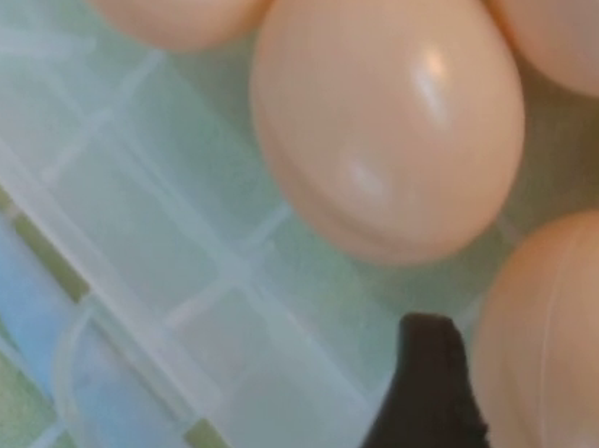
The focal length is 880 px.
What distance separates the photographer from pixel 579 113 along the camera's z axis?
16.5 cm

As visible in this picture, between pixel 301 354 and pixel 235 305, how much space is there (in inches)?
0.73

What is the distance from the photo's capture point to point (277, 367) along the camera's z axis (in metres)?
0.195

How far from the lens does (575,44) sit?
0.130m

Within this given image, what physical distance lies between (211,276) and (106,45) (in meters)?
0.056

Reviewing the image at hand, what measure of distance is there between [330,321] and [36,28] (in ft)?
0.304

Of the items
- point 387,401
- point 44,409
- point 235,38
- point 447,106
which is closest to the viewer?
point 387,401

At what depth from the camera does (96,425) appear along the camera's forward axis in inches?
7.88

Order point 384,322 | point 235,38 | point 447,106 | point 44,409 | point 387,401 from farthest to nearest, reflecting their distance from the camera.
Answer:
point 44,409, point 384,322, point 235,38, point 447,106, point 387,401

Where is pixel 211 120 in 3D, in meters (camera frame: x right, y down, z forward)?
(-0.019, -0.023, 0.191)

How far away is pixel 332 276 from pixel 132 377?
5.0 cm

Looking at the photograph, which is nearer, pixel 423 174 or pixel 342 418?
pixel 423 174

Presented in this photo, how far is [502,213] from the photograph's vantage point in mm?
172

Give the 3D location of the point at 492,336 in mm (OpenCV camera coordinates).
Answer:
(30, 18, 137)

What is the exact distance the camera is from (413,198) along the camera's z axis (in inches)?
5.28

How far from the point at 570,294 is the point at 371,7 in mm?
52

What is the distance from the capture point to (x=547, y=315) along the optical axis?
129 millimetres

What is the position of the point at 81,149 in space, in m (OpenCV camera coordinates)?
(-0.049, -0.017, 0.202)

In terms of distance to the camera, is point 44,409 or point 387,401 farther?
point 44,409

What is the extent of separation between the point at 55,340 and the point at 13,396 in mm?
25

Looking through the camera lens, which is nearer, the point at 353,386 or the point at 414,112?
the point at 414,112

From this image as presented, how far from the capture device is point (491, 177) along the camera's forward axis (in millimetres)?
136

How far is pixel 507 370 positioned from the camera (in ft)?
0.438
